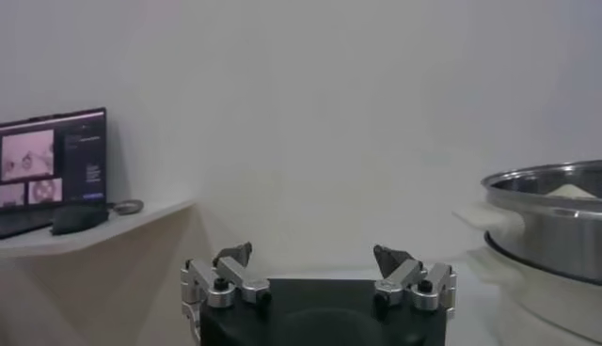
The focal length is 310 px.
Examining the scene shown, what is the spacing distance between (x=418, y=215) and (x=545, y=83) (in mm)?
372

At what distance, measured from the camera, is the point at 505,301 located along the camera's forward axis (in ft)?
1.229

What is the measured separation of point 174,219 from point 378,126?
557mm

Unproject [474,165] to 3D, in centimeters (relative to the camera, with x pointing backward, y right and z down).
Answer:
(-66.3, 37.1, -2.0)

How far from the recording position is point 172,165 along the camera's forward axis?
0.781 metres

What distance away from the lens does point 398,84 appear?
0.675 metres

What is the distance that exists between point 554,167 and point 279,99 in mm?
527

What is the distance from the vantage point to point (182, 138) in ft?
2.530

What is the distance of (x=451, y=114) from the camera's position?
26.04 inches

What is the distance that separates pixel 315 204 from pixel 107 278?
618 mm

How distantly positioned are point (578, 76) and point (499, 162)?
221 millimetres

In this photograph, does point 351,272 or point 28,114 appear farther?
point 28,114

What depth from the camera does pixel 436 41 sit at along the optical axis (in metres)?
0.654

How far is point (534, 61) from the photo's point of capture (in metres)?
0.627

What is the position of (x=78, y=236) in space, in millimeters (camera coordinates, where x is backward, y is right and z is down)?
(-470, -344, 95)

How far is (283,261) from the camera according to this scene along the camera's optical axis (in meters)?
0.759

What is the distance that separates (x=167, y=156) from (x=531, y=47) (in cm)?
85.2

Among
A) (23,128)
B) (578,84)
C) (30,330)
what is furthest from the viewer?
(30,330)

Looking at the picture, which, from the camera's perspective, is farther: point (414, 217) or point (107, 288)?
point (107, 288)

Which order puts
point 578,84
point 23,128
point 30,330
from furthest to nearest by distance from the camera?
point 30,330 > point 23,128 > point 578,84

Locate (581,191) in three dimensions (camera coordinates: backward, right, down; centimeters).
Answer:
(-38.4, 35.1, 2.1)

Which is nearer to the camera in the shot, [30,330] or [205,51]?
[205,51]

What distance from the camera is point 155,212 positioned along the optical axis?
62.0 cm
